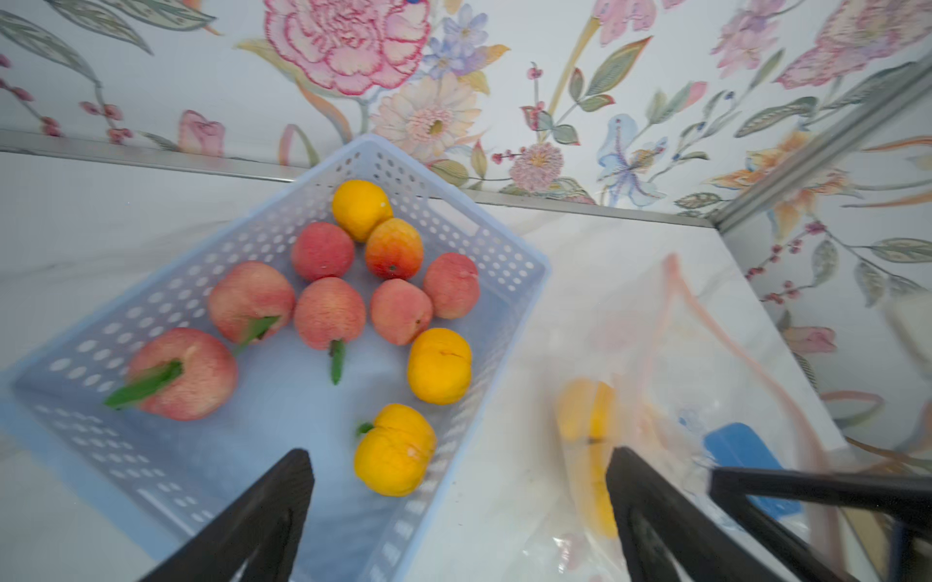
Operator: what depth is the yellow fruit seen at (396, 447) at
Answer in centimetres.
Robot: Estimated at 24.3 cm.
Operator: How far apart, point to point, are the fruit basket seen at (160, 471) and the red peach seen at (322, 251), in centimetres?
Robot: ~19.2 cm
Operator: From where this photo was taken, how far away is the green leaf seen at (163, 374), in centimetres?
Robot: The green leaf seen at (163, 374) sits about 22.3 cm away.
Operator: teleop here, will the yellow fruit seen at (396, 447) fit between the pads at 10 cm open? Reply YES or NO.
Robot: YES.
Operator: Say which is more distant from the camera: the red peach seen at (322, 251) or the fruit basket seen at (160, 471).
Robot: It's the red peach.
